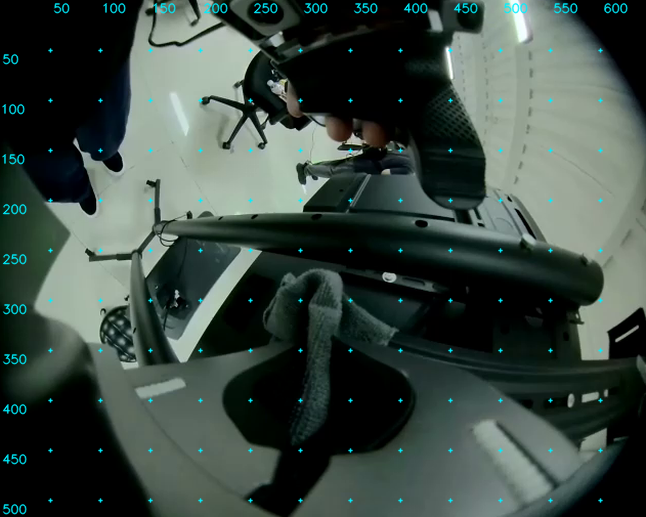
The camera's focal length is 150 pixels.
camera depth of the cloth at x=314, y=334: 9.2 cm.
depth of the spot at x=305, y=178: 195.9 cm.
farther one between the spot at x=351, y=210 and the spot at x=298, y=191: The spot at x=298, y=191.
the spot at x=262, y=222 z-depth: 16.6 cm.
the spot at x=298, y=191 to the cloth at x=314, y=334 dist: 208.4 cm.
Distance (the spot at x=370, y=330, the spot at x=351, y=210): 33.3 cm.
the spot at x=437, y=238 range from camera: 8.9 cm.
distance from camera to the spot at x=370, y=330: 11.1 cm.
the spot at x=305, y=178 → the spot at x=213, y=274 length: 181.7 cm.
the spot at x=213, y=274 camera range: 56.8 cm.
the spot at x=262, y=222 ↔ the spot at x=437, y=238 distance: 16.6 cm.
